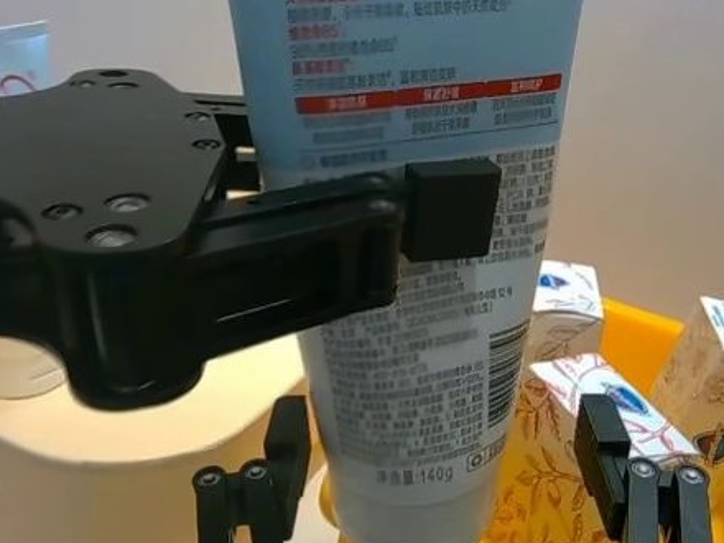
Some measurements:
Prompt: I need to know: is the white cartons @ 723,371 over 70cm from the camera? Yes or no?
Response: no

Prompt: Please determine how far apart the spot at 338,13 and the white cartons @ 723,371 are. Use cm.
Response: 26.5

Prompt: What depth would a depth sensor at the camera report for the spot at 308,229 in cm?
Response: 9.4

